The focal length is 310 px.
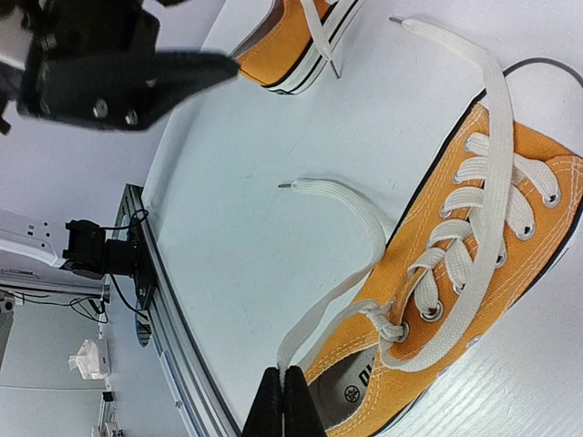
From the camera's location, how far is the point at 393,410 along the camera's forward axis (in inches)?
4.86

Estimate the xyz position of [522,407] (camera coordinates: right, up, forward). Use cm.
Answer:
(12.6, -10.0, 11.2)

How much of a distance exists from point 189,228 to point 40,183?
406mm

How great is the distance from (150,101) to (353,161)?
5.90 inches

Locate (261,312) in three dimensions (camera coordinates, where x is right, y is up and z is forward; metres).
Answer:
(-0.021, -0.086, 0.279)

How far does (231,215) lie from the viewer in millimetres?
341

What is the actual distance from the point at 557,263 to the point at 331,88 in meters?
0.218

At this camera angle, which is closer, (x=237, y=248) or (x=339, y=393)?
(x=339, y=393)

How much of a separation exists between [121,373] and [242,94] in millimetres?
644

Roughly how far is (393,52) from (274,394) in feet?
0.788

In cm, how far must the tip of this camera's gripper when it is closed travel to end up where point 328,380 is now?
10.2

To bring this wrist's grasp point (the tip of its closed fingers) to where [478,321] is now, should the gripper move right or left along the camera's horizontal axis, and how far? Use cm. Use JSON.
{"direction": "right", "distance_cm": 7.6}

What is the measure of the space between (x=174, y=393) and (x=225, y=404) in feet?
0.345

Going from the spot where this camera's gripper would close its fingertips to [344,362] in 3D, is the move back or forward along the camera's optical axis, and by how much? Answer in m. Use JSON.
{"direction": "forward", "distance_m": 0.086}

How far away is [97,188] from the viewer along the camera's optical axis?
600 millimetres

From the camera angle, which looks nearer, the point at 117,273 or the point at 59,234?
the point at 59,234

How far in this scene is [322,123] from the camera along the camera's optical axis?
0.848 ft

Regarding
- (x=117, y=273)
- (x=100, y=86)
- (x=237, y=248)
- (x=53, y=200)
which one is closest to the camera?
(x=100, y=86)

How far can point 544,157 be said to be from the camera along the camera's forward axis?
95 mm

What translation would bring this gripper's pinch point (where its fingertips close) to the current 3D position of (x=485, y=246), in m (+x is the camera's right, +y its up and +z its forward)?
(0.075, 0.041, 0.010)

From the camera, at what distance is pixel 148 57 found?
0.101 metres

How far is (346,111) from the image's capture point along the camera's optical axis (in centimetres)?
24.0

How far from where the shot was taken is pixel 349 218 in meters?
0.224

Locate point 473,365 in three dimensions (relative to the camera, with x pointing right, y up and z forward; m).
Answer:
(0.105, -0.081, 0.140)

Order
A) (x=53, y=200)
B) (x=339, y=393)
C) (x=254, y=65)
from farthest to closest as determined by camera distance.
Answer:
(x=53, y=200)
(x=254, y=65)
(x=339, y=393)

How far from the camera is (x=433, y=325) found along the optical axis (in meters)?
0.111

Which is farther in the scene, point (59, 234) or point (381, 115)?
point (59, 234)
